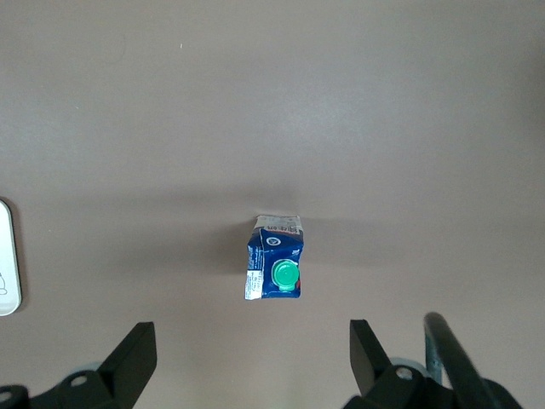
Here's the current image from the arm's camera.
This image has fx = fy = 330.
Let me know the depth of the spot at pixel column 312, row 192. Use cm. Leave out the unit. 57.8
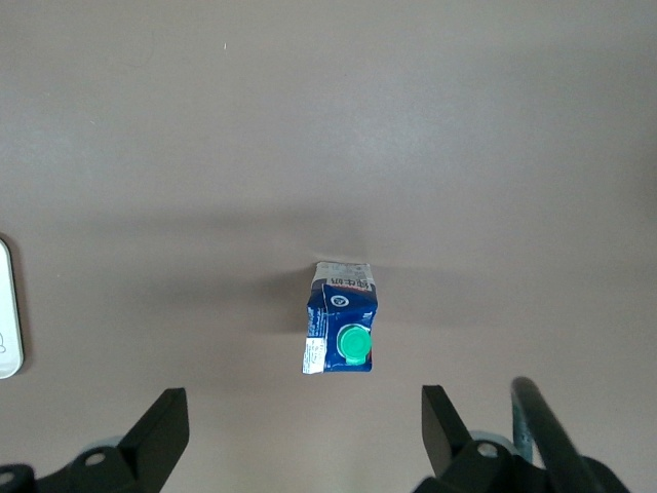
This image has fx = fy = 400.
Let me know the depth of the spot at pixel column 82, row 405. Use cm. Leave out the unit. 60.9
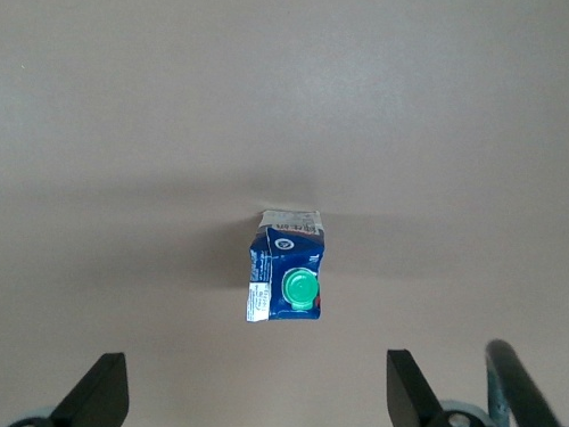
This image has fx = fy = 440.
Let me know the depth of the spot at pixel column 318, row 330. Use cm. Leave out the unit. 62.1
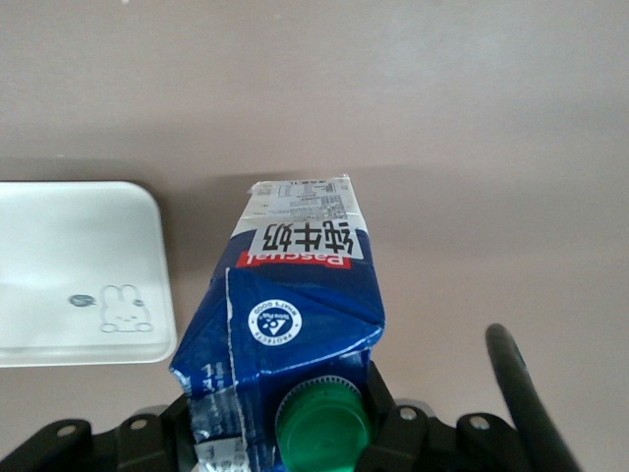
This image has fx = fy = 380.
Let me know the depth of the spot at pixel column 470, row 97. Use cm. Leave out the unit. 37.9
